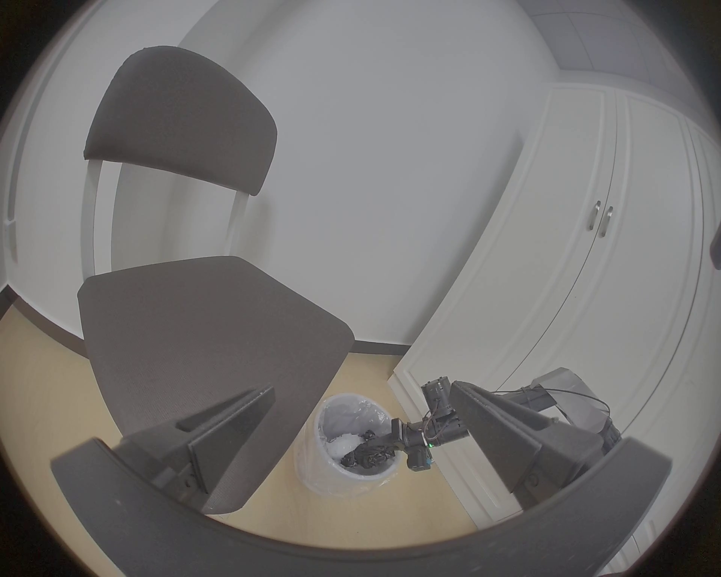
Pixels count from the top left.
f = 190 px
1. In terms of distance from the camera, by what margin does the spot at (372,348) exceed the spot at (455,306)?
around 355 mm
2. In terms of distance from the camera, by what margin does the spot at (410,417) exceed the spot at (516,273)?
around 211 mm
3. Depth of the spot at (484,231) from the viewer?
around 691 mm
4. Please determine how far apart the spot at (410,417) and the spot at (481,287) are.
around 639 mm
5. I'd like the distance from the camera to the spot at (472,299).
around 686 mm
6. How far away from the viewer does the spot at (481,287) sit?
around 665 mm
